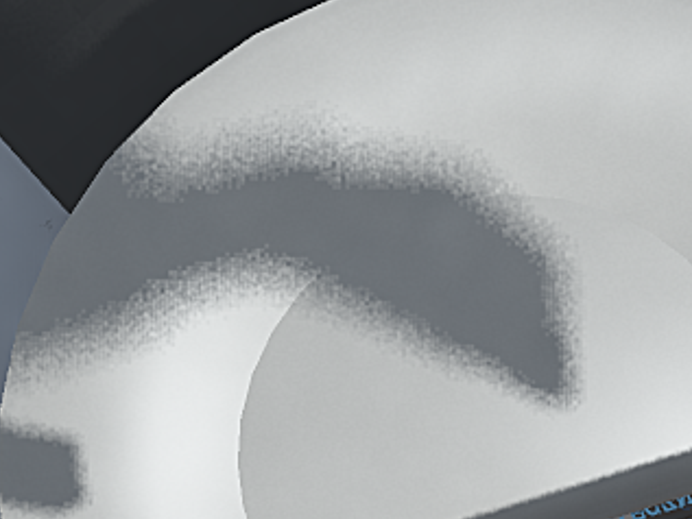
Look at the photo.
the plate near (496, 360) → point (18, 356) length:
90 mm
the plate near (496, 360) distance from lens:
188 mm
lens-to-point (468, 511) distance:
194 mm
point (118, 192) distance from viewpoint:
166 mm
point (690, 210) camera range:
179 mm
